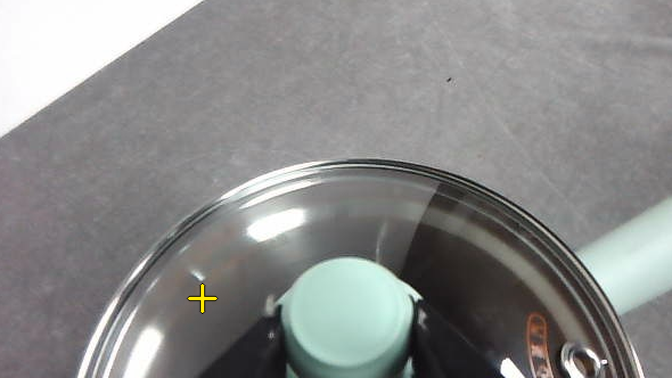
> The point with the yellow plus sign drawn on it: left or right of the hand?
Left
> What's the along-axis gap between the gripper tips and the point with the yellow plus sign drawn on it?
2.0 in
